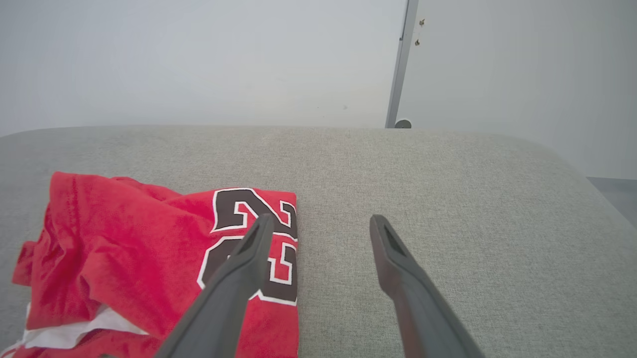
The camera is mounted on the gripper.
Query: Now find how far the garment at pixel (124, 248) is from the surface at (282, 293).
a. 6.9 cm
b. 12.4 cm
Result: b. 12.4 cm
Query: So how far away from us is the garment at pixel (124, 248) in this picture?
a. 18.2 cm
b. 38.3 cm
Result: a. 18.2 cm
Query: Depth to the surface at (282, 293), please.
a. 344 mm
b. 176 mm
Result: b. 176 mm
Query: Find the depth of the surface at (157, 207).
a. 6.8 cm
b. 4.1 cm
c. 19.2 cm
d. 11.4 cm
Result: c. 19.2 cm
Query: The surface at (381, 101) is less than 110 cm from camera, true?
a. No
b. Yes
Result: b. Yes
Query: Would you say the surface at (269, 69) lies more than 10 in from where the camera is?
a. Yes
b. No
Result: a. Yes
